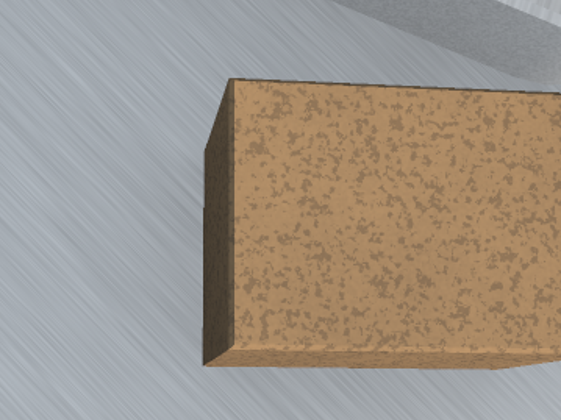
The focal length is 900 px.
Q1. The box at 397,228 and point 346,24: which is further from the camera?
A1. Point 346,24.

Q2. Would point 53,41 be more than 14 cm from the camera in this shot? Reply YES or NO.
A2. YES.

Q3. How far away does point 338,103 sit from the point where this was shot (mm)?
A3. 153 mm.

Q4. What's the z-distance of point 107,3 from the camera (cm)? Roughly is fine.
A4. 20 cm.

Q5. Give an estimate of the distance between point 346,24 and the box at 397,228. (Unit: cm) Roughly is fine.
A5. 7 cm.

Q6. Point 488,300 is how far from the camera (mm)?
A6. 150 mm.

